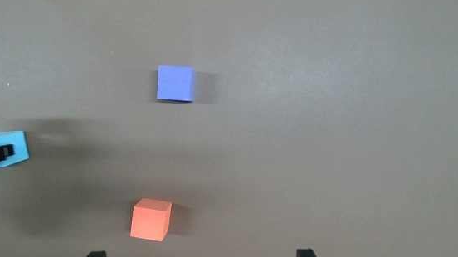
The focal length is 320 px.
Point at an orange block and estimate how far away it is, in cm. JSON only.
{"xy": [150, 222], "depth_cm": 60.7}
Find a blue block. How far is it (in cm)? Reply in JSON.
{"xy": [176, 81], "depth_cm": 57.7}
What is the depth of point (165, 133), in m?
0.646
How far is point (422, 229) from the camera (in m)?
0.646
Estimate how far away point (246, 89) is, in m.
0.630
